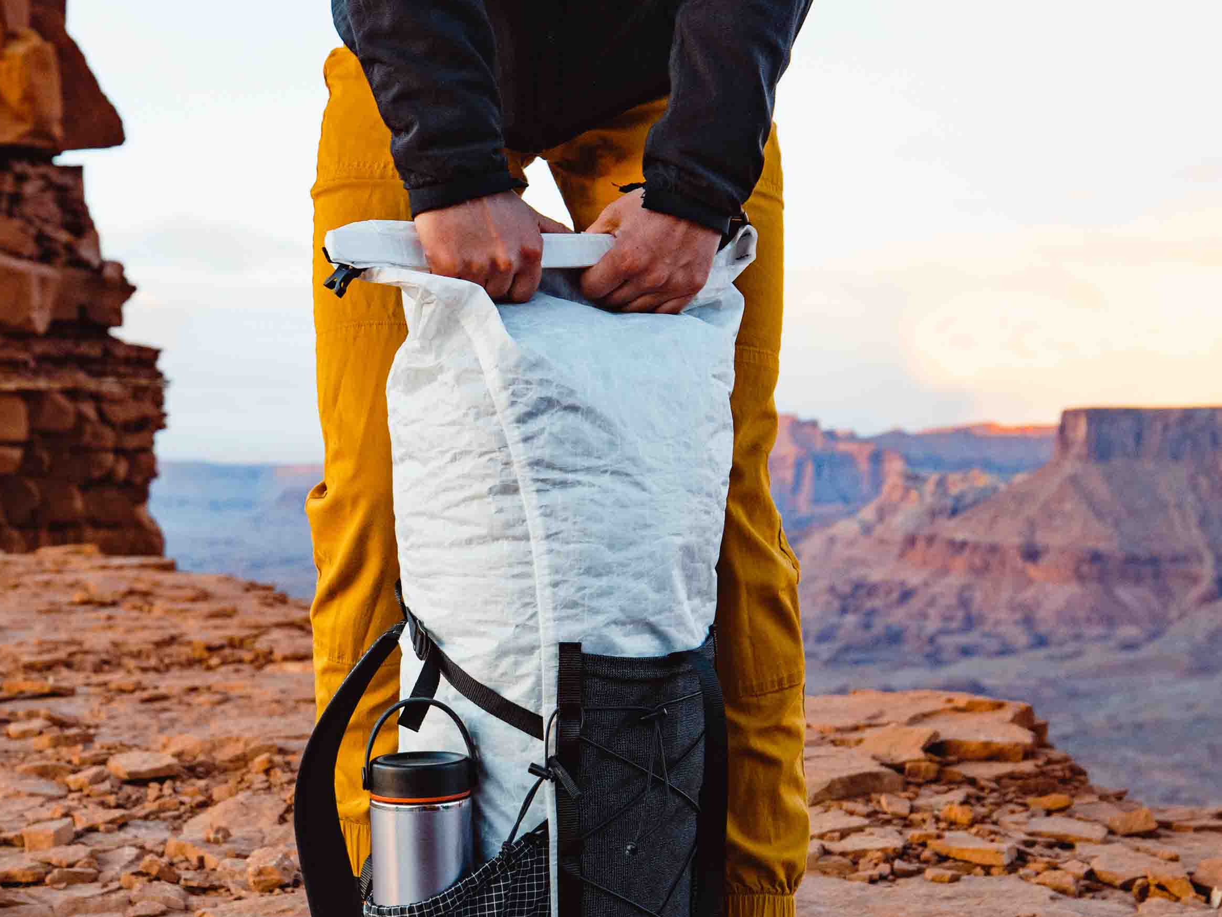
What's the camera depth reading for the white backpack (m)?
1.47 meters
I want to know how far the black bottle lid is from the camera. I need it in m.
1.45 meters
How far off is the stainless steel bottle from whoever took this picture (m)?
1.45 meters
Give the 3D distance separating the white backpack at (548, 718) and the black bottle lid at (419, 777). I need it in m.
0.11 meters
Can you tell how far the surface at (503, 579) is from the camera (m)?
1.48 meters
